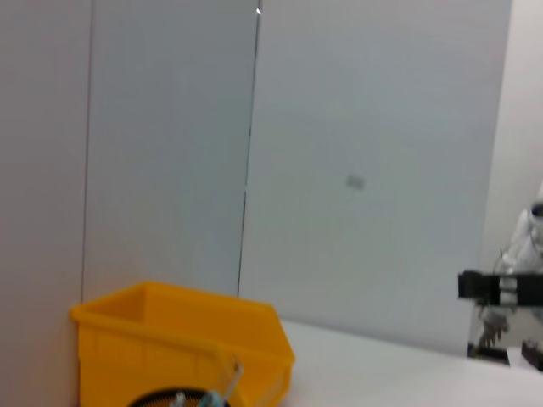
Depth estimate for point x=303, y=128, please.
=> About 0.897 meters
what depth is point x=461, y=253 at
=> About 0.828 meters
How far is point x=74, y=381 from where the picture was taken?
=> About 0.572 meters
